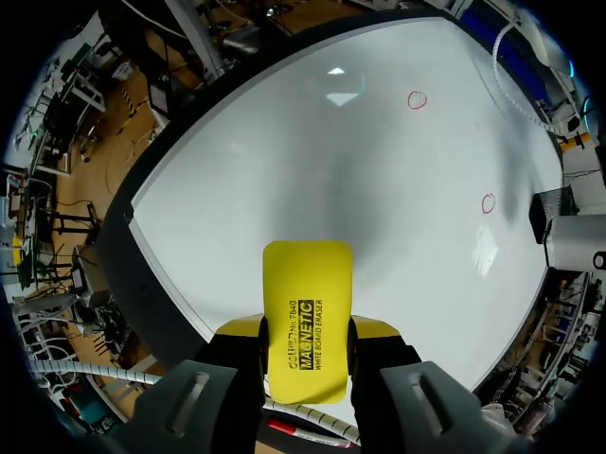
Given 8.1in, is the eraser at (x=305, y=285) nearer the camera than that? yes
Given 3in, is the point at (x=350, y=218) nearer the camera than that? no
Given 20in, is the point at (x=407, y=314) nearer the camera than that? yes
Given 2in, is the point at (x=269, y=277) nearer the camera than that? no
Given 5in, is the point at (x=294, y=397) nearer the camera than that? yes
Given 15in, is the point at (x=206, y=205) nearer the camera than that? yes
